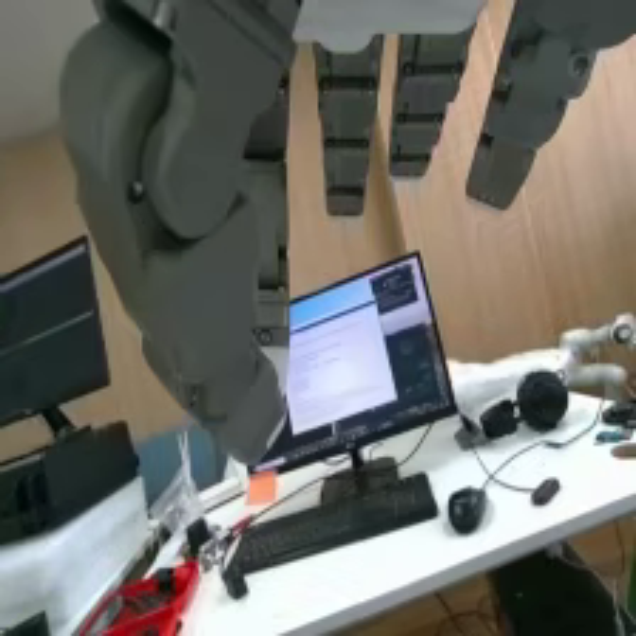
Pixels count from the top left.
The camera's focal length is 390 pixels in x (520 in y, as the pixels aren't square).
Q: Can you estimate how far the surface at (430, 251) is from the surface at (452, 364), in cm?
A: 157 cm
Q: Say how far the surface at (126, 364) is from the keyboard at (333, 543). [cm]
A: 238 cm
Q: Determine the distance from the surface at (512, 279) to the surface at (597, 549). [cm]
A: 129 cm
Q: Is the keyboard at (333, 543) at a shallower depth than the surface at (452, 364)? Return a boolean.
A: True
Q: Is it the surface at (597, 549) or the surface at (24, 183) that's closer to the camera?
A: The surface at (597, 549)
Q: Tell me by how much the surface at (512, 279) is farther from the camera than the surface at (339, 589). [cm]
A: 190 cm
